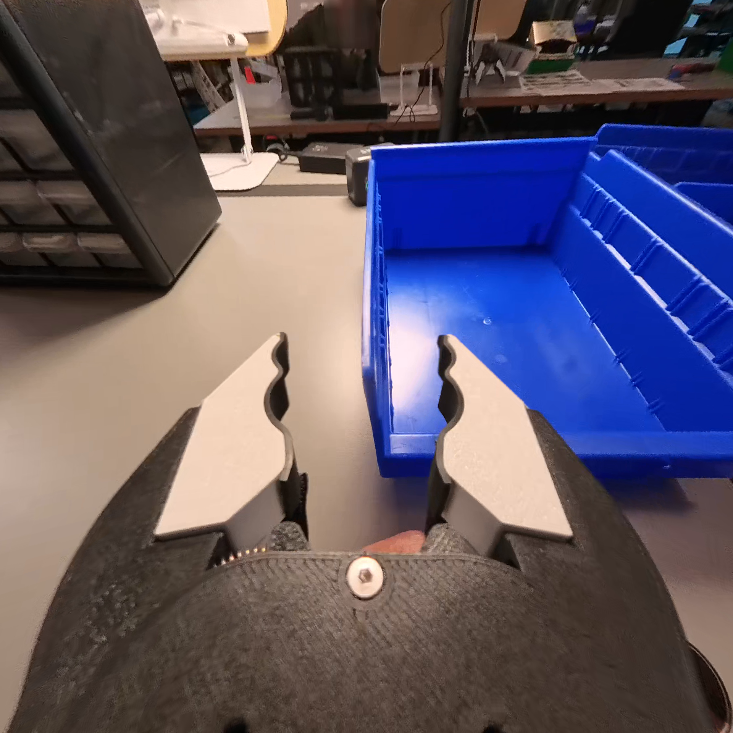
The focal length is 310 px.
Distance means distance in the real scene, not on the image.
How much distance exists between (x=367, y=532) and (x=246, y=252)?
345mm

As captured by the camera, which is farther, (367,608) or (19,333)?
(19,333)

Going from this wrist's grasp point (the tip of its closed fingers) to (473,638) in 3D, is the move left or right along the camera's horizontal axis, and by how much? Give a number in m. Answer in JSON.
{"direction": "right", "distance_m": 0.017}

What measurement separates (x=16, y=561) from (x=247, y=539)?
22.0 cm

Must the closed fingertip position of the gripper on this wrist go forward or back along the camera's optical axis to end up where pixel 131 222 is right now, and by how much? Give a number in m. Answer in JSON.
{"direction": "forward", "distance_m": 0.123}

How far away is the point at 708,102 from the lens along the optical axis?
4.753ft

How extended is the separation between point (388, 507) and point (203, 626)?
0.508ft

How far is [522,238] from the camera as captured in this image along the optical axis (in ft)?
1.16

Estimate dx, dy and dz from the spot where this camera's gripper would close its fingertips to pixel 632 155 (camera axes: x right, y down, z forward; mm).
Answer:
(402, -303, 311)

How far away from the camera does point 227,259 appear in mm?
370

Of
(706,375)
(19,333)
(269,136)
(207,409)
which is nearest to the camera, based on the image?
(207,409)

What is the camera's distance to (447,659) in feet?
0.14

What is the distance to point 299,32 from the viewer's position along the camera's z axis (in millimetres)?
1584

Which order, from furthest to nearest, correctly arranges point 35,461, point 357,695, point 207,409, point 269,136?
point 269,136 > point 35,461 > point 207,409 > point 357,695

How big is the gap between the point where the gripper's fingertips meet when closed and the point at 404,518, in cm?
11.2

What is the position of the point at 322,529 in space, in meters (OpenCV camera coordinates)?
(-0.026, 0.096, 0.181)

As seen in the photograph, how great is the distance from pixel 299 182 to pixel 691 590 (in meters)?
0.62

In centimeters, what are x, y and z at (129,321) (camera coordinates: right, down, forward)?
(-23.5, -4.5, 30.6)

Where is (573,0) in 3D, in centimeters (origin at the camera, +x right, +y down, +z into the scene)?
(164.9, -291.6, 244.8)

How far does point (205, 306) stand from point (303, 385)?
15.3 cm

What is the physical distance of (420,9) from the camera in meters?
1.22

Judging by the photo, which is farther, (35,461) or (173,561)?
(35,461)

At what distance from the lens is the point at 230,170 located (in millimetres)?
546

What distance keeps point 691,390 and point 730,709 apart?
5.98 inches

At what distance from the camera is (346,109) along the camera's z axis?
1.43m

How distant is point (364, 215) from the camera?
0.43m

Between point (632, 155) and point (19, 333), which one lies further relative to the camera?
point (632, 155)
